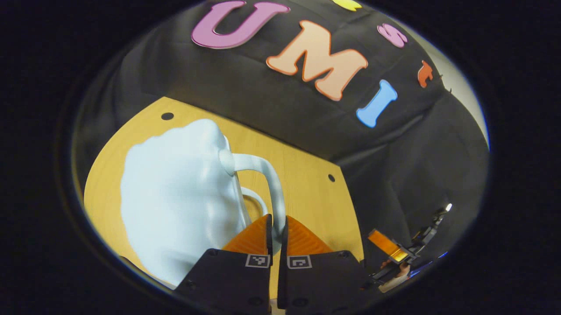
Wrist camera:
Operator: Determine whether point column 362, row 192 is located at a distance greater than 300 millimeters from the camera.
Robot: yes
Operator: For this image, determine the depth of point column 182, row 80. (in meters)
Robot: The depth is 0.383 meters.
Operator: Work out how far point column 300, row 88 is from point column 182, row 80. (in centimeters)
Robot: I get 49.2 centimeters.
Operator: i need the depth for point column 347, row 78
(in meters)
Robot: About 0.396 meters from the camera.
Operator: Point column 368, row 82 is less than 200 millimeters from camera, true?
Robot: no
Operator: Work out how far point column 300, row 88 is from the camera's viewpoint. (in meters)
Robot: Approximately 0.446 meters.
